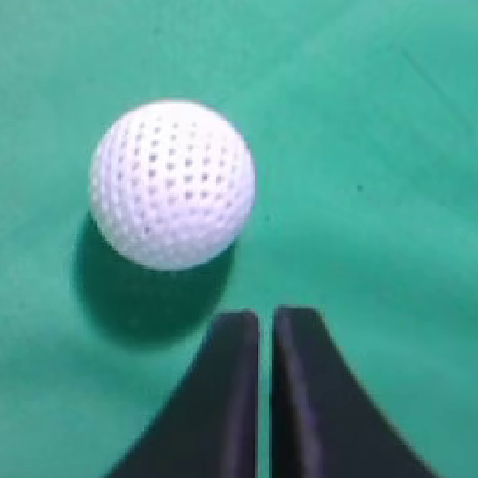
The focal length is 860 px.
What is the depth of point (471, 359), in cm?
23.1
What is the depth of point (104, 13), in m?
0.238
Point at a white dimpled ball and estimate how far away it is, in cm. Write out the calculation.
Position in the image: (171, 167)
Endpoints: (173, 101), (173, 269)
Apparent size = 269 - 101 = 168 px
True size ≈ 3.9 cm
Distance = focal length · true size / apparent size = 860 · 3.9 / 168 = 20.0 cm
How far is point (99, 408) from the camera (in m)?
0.226
